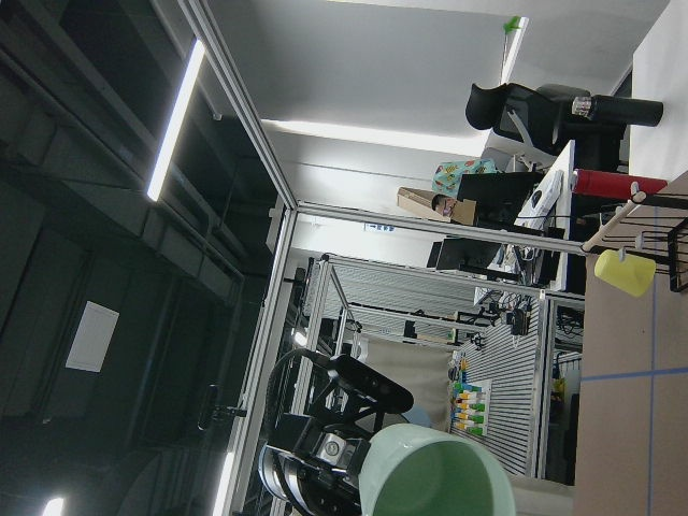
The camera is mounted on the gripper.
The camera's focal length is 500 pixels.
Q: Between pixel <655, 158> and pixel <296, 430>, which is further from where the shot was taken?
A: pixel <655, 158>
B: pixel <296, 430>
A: A
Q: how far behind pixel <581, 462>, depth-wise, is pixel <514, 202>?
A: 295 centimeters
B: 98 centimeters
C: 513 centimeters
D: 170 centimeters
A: B
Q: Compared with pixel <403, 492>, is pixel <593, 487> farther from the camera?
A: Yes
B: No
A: A
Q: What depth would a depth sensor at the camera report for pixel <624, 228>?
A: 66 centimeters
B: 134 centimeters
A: B
